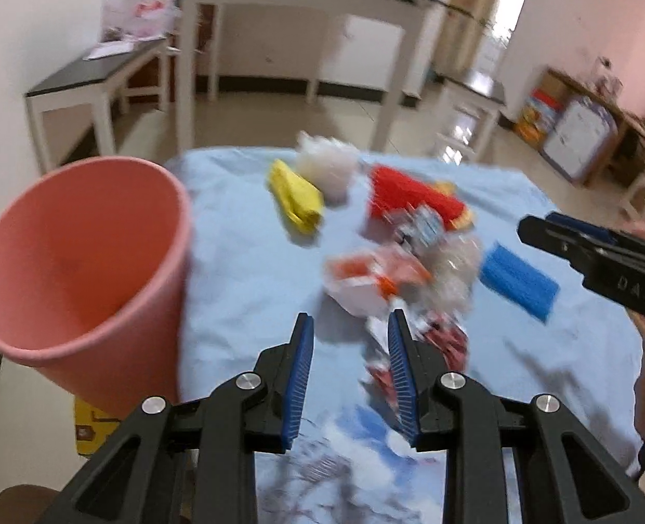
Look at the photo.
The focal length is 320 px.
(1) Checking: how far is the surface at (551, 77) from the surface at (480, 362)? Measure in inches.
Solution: 115.0in.
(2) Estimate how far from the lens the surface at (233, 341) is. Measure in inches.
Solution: 7.9in.
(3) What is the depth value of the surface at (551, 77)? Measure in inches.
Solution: 72.8in.
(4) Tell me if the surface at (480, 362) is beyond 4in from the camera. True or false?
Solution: True.
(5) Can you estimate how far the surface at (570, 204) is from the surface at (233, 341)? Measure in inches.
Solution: 89.8in.
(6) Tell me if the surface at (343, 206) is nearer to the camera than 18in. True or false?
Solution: True.
